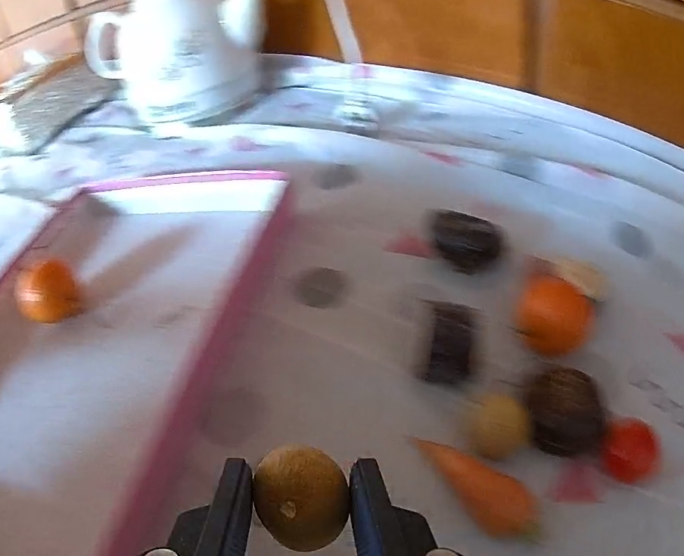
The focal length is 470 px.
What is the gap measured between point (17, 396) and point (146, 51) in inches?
14.22

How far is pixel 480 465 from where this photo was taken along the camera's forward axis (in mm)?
168

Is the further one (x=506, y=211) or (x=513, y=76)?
(x=513, y=76)

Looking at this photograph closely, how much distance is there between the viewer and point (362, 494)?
0.10 metres

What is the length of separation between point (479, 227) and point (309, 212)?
0.12 meters

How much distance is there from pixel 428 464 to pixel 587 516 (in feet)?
0.25

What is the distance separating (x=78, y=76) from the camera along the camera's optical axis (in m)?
0.57

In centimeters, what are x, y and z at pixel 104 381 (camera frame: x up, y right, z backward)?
(-5.2, -12.6, -22.0)

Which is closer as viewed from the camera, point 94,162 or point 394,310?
point 394,310

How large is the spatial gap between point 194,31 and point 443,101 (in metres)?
0.26

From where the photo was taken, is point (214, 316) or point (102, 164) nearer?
point (214, 316)

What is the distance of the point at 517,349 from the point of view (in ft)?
0.74

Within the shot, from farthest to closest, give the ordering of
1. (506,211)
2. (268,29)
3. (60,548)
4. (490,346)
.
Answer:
(268,29) → (506,211) → (490,346) → (60,548)

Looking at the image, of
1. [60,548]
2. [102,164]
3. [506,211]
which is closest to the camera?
[60,548]

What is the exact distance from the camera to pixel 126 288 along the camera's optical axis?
0.28 m

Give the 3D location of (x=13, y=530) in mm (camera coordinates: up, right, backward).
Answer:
(-115, -155, -155)

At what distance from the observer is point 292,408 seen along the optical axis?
0.20 meters

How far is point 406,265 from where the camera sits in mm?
273

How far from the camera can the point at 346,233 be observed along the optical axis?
298 millimetres

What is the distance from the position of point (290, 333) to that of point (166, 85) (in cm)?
33.7

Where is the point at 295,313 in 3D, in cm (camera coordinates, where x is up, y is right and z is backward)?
(-1.9, -2.5, -24.8)

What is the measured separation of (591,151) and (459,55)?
0.17m

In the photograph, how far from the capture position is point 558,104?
38.7 cm
